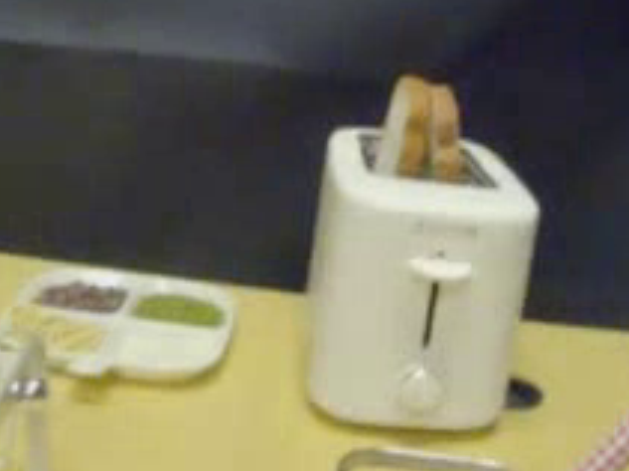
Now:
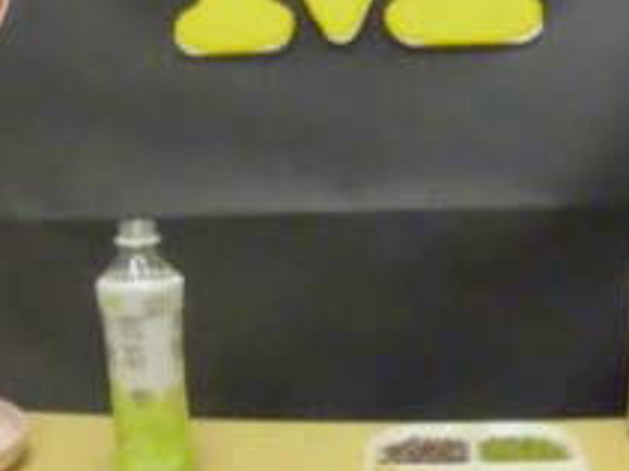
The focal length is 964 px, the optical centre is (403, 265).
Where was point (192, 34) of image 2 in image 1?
out of view
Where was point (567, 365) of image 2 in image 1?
[268, 233]
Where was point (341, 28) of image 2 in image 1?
out of view
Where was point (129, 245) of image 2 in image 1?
out of view
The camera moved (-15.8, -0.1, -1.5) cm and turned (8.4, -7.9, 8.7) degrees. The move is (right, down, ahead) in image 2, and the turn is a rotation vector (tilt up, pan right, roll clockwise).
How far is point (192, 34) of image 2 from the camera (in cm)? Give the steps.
Match in image 1: out of view, so can't triangulate
Depth by eye: about 86.9 cm
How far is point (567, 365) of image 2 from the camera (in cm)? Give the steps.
Match in image 1: (268, 233)
Lens distortion: too large to triangulate
Depth by eye: about 91.8 cm
